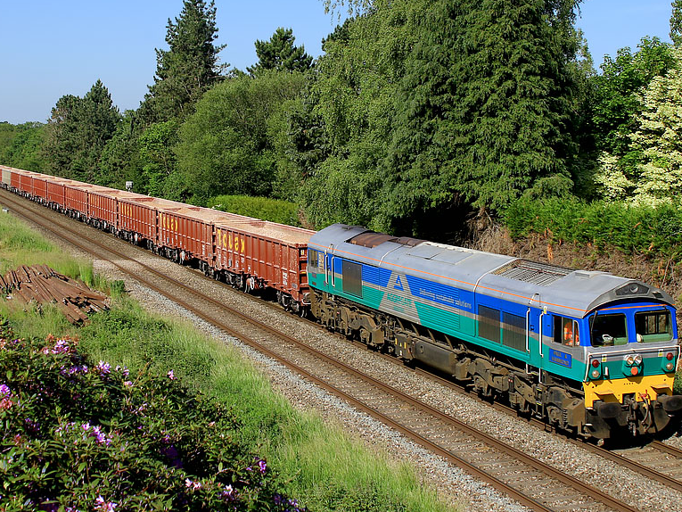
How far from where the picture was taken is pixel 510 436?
46.1ft

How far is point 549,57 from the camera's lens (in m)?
24.6

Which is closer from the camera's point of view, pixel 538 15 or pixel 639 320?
pixel 639 320

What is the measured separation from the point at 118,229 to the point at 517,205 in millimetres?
26590

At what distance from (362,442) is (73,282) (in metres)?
13.9

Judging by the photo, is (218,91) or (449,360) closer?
(449,360)

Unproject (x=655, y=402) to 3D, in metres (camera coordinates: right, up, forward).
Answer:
(5.69, -2.65, 13.51)

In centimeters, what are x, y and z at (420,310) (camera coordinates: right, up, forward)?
(188, -130, 1730)

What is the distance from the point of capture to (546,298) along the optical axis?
45.0 feet

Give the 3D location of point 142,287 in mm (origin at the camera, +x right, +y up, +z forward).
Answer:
(-7797, -1232, 27596)

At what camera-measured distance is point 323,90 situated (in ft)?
107

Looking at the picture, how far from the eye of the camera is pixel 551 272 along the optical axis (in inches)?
585

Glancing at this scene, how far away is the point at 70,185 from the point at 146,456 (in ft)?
175

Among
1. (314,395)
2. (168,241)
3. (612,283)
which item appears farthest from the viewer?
(168,241)

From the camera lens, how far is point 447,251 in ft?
58.1

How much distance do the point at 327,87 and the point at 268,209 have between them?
37.8ft

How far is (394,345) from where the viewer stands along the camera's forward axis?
1914 cm

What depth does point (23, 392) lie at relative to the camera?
6.05 meters

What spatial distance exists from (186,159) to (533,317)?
39732mm

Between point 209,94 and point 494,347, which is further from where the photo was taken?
point 209,94

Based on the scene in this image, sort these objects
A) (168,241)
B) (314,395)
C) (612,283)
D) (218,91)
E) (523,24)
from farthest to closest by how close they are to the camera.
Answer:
(218,91) > (168,241) > (523,24) > (314,395) > (612,283)

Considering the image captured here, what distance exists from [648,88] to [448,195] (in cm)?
940

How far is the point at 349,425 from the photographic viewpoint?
47.5 ft
